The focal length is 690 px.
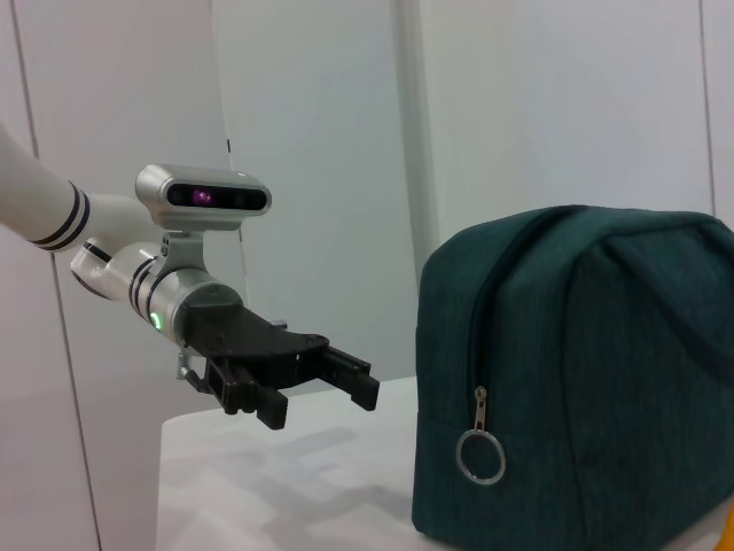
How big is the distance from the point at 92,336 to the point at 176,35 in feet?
2.106

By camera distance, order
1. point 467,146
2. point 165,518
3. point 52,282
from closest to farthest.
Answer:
point 165,518
point 467,146
point 52,282

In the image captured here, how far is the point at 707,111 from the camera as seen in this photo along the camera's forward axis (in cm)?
67.5

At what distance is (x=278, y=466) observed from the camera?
0.574 meters

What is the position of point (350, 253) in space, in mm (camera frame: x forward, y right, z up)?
(1455, -51, 52)

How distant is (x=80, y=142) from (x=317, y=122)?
480 millimetres

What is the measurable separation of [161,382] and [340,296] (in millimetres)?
419

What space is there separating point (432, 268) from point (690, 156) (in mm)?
410

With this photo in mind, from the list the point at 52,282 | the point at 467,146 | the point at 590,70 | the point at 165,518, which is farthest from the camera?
the point at 52,282

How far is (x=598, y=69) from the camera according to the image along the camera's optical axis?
2.655 ft

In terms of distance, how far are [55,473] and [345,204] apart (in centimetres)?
80.3

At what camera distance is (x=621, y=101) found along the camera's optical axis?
782mm

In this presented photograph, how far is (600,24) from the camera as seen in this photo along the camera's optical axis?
31.27 inches

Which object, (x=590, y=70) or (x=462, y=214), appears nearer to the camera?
(x=590, y=70)

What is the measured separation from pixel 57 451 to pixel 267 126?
78.6 centimetres

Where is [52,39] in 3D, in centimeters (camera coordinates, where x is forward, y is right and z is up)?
(137.3, -63.1, 46.6)

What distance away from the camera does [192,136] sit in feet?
4.811

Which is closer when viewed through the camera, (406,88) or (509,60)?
(509,60)

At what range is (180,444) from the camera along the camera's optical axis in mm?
640

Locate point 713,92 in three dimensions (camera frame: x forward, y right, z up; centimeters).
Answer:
(66.4, 32.1, 17.5)

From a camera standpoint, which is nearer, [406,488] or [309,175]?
[406,488]

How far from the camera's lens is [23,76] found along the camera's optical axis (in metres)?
1.374

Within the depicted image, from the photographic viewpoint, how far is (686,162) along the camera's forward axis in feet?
2.321
